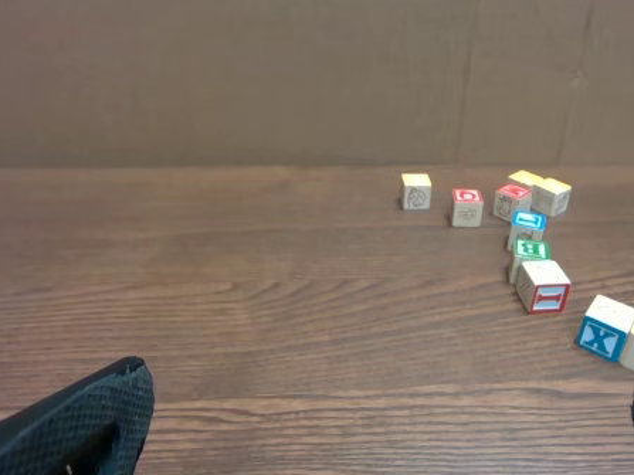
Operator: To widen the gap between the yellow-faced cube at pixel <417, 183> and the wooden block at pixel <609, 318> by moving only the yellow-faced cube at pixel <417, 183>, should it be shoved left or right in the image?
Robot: left
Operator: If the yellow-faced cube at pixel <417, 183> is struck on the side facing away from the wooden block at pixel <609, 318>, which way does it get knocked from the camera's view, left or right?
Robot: right
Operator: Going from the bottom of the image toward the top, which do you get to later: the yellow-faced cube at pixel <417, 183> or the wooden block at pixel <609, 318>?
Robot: the yellow-faced cube
